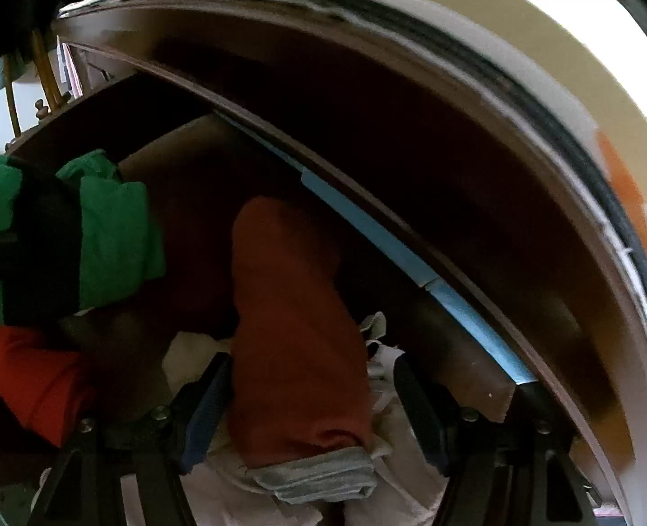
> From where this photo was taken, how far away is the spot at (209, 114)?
232 mm.
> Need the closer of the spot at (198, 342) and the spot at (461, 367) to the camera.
The spot at (198, 342).
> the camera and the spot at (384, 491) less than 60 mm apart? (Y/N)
N.
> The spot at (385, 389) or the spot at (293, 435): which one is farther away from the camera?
The spot at (385, 389).
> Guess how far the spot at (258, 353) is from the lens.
104 mm.
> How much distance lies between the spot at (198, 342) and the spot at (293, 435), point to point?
75 mm.
